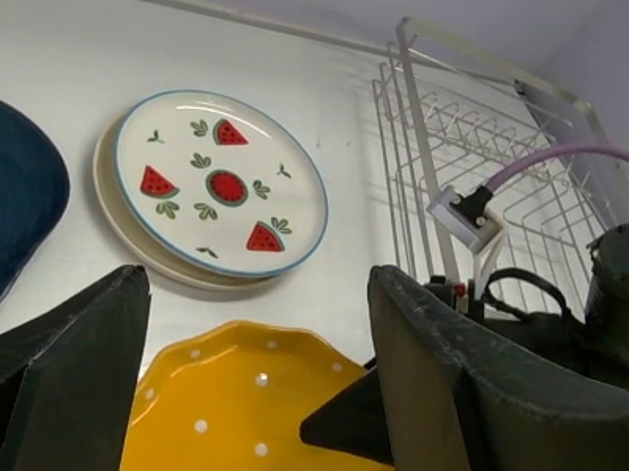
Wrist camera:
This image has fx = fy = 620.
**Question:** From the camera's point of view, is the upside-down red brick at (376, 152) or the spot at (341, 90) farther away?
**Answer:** I can't spot any upside-down red brick.

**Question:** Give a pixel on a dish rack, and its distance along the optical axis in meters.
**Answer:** (481, 153), 0.833m

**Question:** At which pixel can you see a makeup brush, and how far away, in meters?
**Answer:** This image doesn't seem to have a makeup brush in it.

